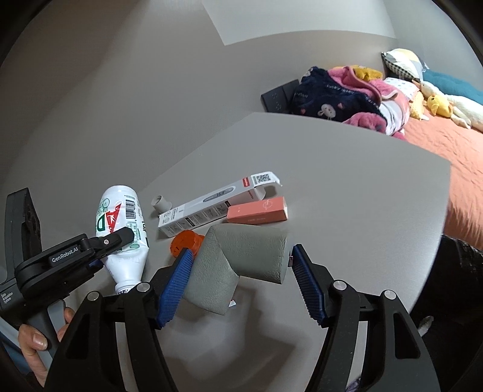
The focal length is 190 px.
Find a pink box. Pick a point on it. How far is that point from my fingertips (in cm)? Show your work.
Where the fingertips would meet: pixel (243, 254), depth ≈ 12.9 cm
Pink box: pixel (257, 214), depth ≈ 19.5 cm
Forward = object depth - fingertip depth = 19.5 - 12.9 = 6.6 cm
Right of the fingertips ≈ 1.5 cm
Down from the fingertips ≈ -2.4 cm
Distance = sqrt(forward^2 + right^2 + down^2) = sqrt(6.6^2 + 1.5^2 + (-2.4)^2) = 7.2 cm
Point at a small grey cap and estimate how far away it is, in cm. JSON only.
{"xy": [161, 203], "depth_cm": 28.4}
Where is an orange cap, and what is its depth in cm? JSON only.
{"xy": [186, 241], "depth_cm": 18.4}
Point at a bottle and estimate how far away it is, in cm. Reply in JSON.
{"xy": [122, 223], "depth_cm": 16.8}
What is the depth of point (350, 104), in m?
0.365
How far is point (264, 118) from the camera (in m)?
0.424
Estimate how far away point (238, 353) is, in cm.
11.7
